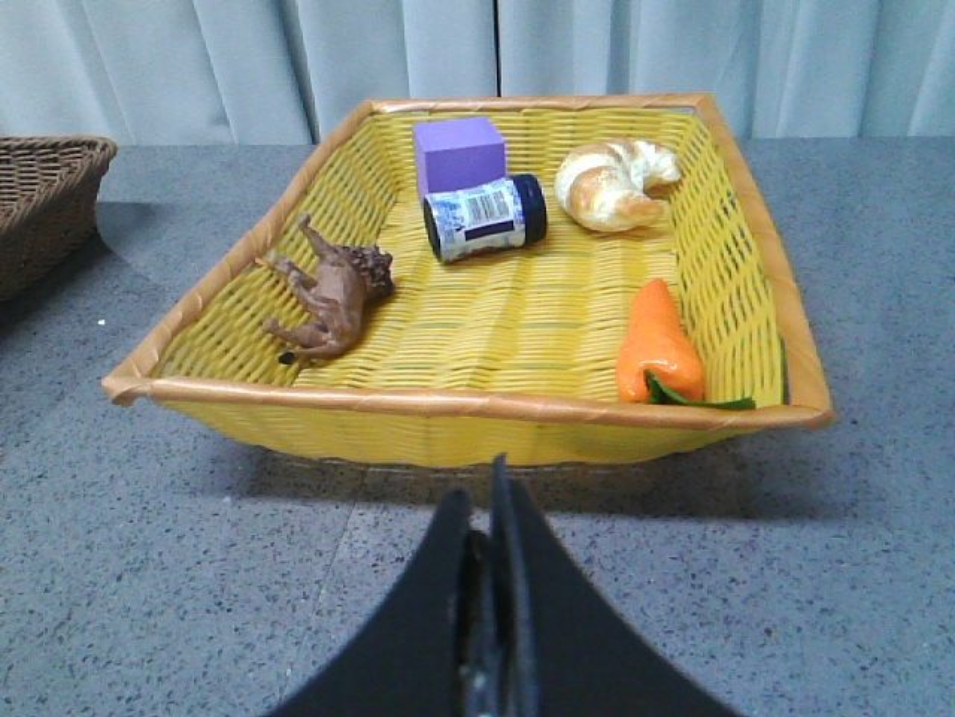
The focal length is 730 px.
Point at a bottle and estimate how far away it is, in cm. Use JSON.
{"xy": [496, 215], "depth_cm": 48.8}
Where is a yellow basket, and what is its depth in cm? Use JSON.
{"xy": [485, 359], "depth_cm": 41.1}
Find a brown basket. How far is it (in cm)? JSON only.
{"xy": [45, 194], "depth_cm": 50.6}
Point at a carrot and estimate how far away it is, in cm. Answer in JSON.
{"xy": [658, 347], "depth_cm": 34.4}
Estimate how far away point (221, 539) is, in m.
0.330
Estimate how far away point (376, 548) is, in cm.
32.1
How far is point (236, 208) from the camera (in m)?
0.637
